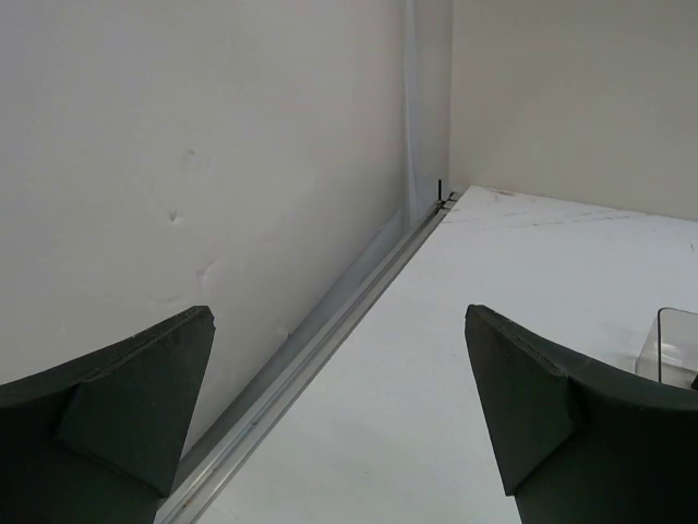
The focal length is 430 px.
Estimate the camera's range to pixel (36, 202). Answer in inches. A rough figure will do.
10 in

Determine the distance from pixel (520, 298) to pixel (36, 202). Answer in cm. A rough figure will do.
42 cm

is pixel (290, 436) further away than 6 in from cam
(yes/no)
yes

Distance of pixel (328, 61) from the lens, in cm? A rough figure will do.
45 cm

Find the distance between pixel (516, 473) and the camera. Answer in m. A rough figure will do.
0.10 m

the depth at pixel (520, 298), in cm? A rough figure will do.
45 cm

